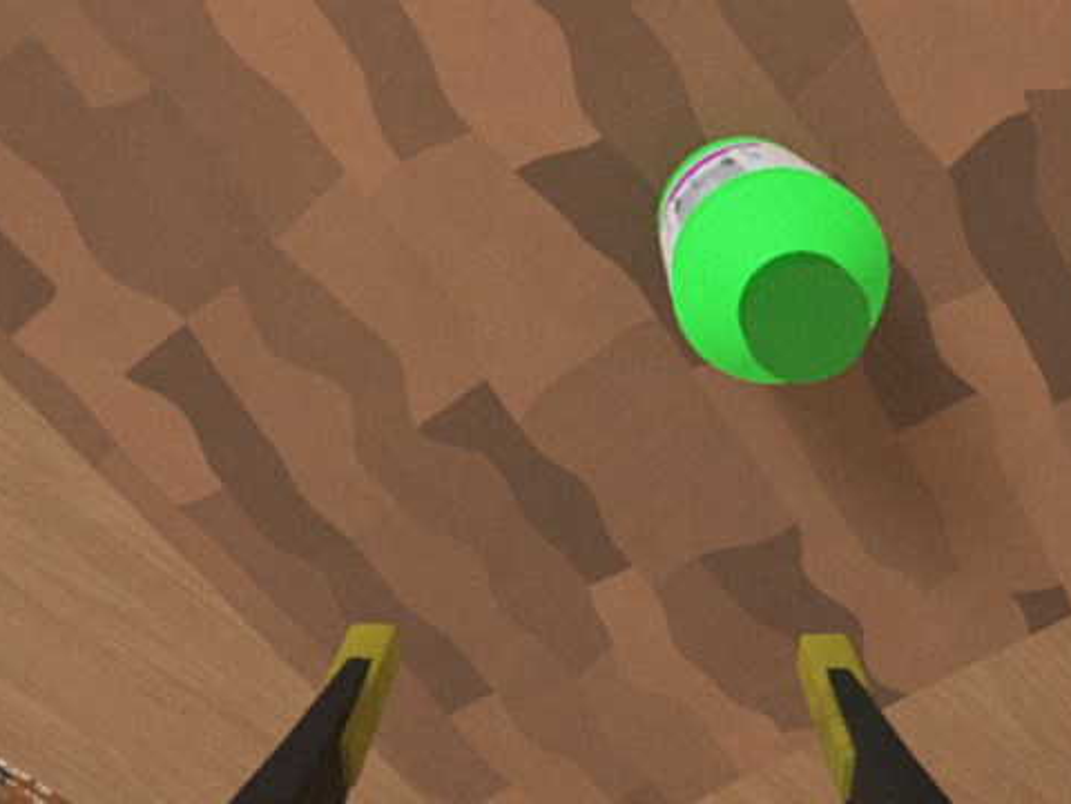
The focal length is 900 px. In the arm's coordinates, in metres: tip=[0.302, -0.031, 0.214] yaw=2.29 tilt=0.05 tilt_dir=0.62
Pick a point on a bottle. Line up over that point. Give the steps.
Bottle: at (770, 262)
Spot straight below the gripper: (607, 328)
Offset right in the picture ≈ 0.040 m
Offset up in the picture ≈ 0.054 m
Picture right, in the arm's axes = (cos(yaw), sin(yaw)) = (cos(2.29), sin(2.29)) = (-0.659, 0.752)
Picture up, in the arm's axes = (-sin(yaw), cos(yaw)) = (-0.752, -0.659)
Move = offset right × picture right + offset up × picture up = 0.040 × (-0.659, 0.752) + 0.054 × (-0.752, -0.659) = (-0.067, -0.006) m
New position = tip + move = (0.302, -0.031) + (-0.067, -0.006) = (0.235, -0.037) m
Length of the move = √((-0.067)² + (-0.006)²) = 0.067 m
Lined up to begin with (within 0.02 m)? 0.067 ≥ 0.02, so no
